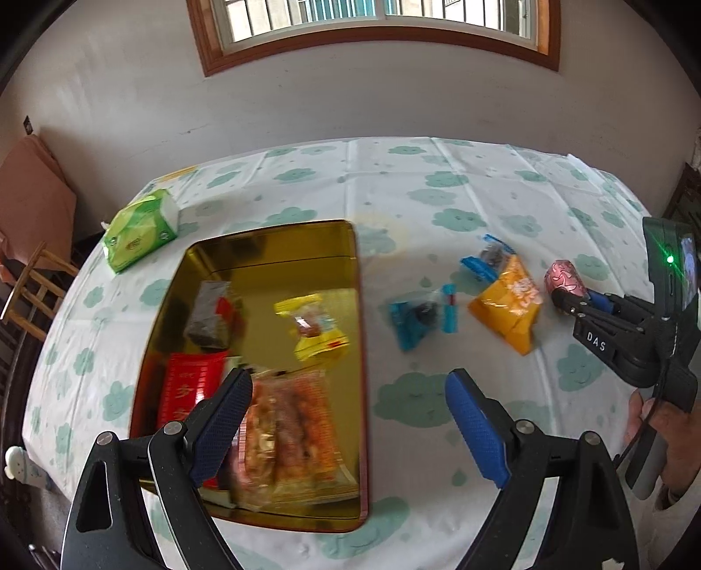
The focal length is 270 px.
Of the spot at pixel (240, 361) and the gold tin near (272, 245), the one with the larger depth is the gold tin near (272, 245).
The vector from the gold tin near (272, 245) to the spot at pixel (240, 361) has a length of 11 centimeters.
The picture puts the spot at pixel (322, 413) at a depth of 17 centimeters.
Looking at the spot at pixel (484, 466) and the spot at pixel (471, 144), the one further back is the spot at pixel (471, 144).
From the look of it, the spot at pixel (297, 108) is 93 centimeters from the camera.
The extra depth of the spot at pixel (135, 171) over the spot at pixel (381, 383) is 92 centimeters.
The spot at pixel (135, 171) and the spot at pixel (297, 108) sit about 109 centimeters from each other.
